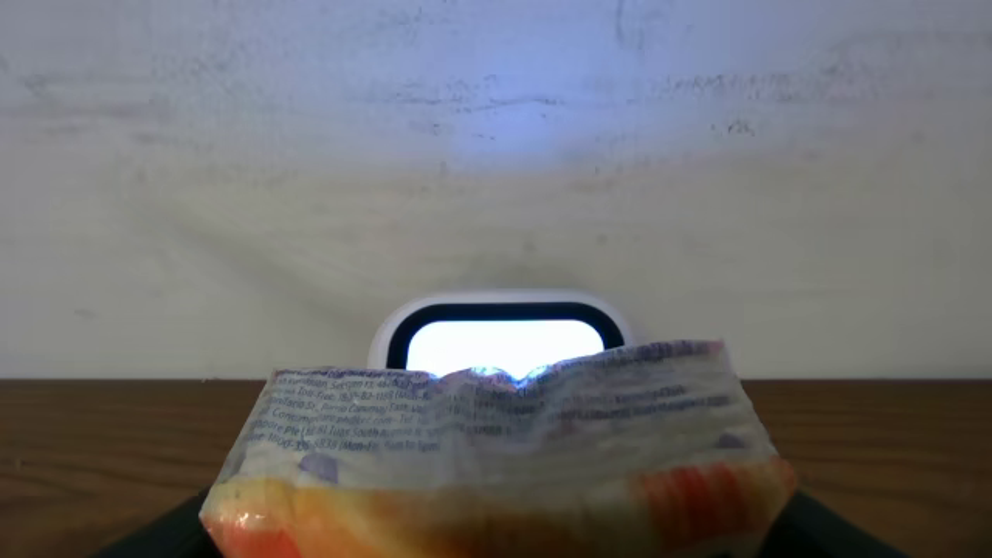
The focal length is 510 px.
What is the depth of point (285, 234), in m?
0.204
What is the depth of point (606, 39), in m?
0.155
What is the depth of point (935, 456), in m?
0.212
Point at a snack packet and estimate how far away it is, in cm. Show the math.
Pixel: (600, 458)
Opposite edges: (233, 449), (774, 449)
Size in the image = 774 - 233 = 541 px
Physical size ≈ 7.0 cm
Distance = focal length * physical size / size in the image = 510 * 7.0 / 541 = 6.6 cm
